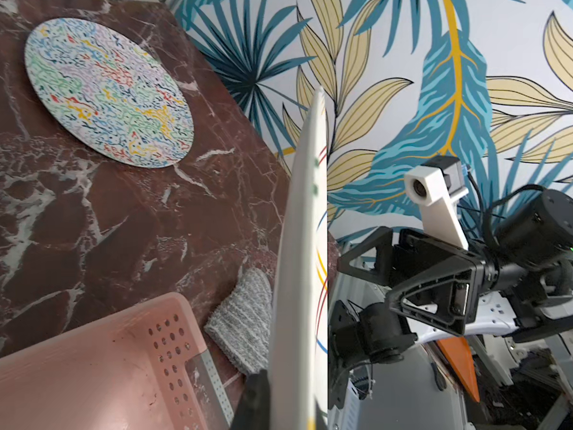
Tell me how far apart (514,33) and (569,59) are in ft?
0.318

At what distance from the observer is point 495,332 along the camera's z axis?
0.346m

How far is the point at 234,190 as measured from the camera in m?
0.548

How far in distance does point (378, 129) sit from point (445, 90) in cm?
13.8

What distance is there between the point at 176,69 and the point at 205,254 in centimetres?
30.8

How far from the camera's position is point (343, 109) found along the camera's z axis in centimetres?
69.0

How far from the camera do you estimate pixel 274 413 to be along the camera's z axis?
6.9 cm

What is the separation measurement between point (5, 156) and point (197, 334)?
247 mm

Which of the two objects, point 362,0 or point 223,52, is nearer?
point 362,0

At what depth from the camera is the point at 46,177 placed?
1.068 ft

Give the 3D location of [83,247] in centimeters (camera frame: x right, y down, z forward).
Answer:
(-21.2, 3.2, 33.2)

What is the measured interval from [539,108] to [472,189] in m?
0.176

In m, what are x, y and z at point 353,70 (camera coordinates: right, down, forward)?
(0.134, -0.275, 0.650)

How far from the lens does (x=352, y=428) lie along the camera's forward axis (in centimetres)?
44.4

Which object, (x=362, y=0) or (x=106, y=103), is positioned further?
(x=362, y=0)

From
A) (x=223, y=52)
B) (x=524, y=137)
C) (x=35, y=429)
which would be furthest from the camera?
(x=223, y=52)

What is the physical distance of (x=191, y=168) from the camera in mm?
487

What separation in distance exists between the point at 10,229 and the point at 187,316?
0.178 m

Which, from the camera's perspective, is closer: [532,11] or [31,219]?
[31,219]

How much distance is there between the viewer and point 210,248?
1.519ft

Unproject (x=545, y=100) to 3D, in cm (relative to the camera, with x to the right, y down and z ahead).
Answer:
(46.1, -19.2, 58.6)

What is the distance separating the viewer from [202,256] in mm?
449

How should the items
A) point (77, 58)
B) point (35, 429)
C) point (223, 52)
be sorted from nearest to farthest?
point (35, 429)
point (77, 58)
point (223, 52)
